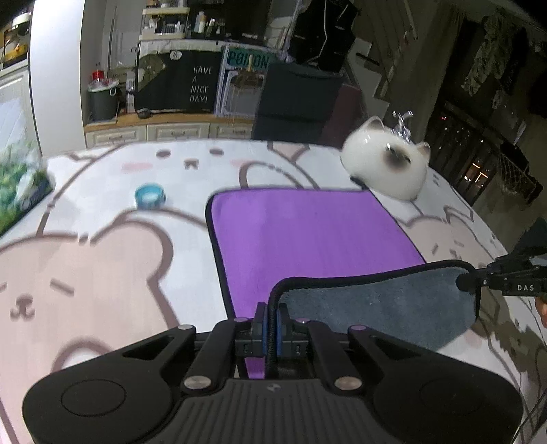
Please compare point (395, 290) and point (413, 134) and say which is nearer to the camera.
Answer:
Point (395, 290).
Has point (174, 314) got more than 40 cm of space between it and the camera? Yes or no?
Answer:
No.
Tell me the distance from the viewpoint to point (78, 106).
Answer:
Approximately 118.2 cm.
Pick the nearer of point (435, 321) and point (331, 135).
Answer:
Point (435, 321).
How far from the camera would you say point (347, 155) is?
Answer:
Approximately 45.1 cm.
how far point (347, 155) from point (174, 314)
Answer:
Approximately 41.0 cm.
